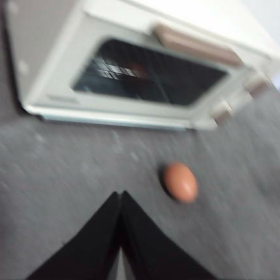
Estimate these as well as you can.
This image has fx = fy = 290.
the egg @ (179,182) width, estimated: 4.7 cm
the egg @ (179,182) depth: 42.4 cm
